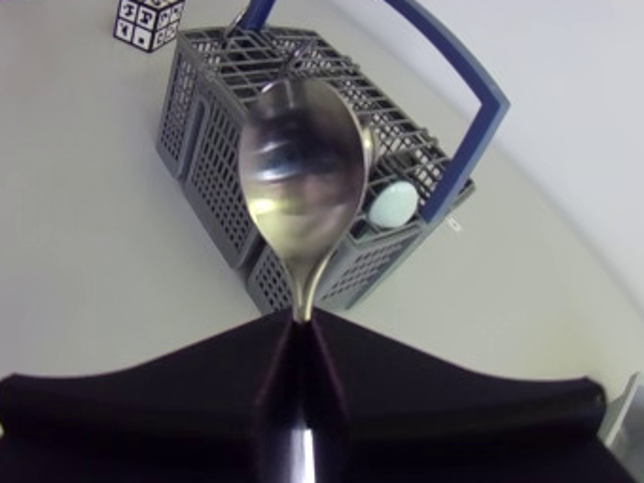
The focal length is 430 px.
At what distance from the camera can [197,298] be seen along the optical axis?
0.981 feet

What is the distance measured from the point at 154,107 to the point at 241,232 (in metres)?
0.202

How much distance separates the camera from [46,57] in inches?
14.79

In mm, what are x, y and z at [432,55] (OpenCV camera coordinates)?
(202, -329, 704)

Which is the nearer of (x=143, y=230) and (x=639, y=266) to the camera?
(x=143, y=230)

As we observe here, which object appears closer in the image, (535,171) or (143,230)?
(143,230)

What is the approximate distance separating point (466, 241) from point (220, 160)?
1.014 feet

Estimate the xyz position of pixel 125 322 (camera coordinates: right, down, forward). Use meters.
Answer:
(-0.130, 0.057, 0.264)

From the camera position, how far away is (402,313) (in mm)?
371

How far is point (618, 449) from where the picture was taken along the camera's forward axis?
366mm

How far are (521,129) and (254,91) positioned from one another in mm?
542

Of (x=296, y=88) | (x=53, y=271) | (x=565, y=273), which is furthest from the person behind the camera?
(x=565, y=273)

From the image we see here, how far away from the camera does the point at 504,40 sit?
23.98 inches

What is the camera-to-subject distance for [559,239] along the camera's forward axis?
58.2 centimetres

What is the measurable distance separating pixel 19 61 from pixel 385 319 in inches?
18.12

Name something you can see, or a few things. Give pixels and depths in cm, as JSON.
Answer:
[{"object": "basket", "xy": [360, 252], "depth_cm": 22.4}]

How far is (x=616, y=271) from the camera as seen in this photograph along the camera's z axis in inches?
23.87

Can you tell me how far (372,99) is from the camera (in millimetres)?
333
